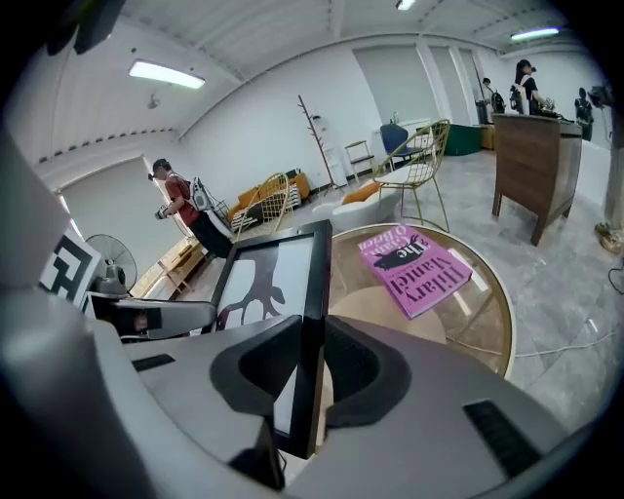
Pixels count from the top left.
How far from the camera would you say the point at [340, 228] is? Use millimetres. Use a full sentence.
In camera coordinates, the point at [340, 228] has a depth of 1201 millimetres.
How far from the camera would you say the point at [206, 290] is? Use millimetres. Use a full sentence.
In camera coordinates, the point at [206, 290] has a depth of 1649 millimetres.
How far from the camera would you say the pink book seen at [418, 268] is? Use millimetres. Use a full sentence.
In camera coordinates, the pink book seen at [418, 268] has a depth of 266 millimetres.
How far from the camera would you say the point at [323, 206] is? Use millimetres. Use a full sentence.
In camera coordinates, the point at [323, 206] has a depth of 1362 millimetres.
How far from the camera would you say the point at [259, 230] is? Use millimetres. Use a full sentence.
In camera coordinates, the point at [259, 230] has a depth of 2569 millimetres.
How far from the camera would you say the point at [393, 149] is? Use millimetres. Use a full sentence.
In camera coordinates, the point at [393, 149] has a depth of 1663 millimetres.
